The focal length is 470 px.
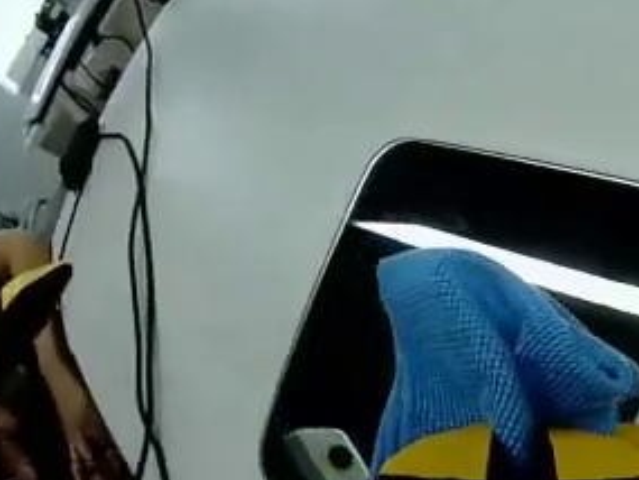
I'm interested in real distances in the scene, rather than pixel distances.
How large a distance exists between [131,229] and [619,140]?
34.7cm

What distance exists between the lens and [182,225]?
31.0 centimetres

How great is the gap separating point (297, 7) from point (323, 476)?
0.295m

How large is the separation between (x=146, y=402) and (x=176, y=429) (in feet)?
0.125

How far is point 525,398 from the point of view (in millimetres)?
97

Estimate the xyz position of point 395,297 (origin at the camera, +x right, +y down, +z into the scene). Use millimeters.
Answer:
(22, 17, 136)

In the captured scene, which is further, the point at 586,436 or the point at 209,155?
the point at 209,155

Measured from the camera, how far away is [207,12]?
1.499 ft

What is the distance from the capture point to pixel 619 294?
0.371ft

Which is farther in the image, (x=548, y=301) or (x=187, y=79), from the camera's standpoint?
(x=187, y=79)

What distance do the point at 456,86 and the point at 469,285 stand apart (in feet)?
0.345

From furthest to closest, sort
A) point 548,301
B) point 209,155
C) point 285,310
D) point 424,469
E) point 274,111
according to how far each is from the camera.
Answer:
point 209,155, point 274,111, point 285,310, point 548,301, point 424,469

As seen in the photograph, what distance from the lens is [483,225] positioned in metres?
0.153

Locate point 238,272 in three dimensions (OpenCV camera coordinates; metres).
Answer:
(-0.043, 0.017, 0.248)

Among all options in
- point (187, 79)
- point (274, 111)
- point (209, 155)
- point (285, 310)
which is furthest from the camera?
point (187, 79)

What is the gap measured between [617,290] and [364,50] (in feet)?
0.604

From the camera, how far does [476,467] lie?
83 mm

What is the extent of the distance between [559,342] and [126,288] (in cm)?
32.8

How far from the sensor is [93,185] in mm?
521

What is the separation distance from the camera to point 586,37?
15.2 cm

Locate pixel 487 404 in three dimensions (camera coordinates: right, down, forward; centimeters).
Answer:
(3.7, 3.9, 10.0)

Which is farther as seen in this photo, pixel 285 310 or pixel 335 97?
pixel 335 97

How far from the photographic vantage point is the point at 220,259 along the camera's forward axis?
26.4cm
